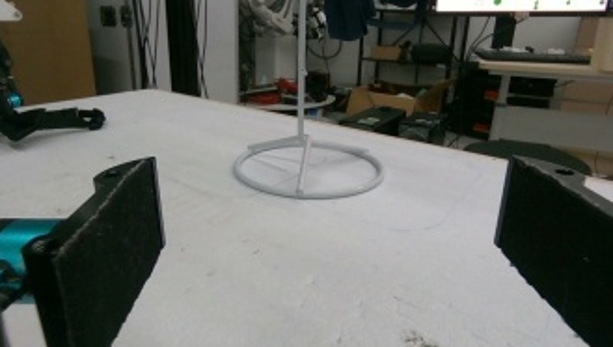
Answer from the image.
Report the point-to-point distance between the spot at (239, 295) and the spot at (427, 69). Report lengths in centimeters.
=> 307.7 cm
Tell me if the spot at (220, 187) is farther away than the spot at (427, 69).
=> nope
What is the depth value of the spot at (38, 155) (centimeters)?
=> 38.4 cm
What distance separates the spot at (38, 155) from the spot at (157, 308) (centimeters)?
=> 28.2 cm
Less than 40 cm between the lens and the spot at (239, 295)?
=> yep
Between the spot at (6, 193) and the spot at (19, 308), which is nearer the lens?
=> the spot at (19, 308)
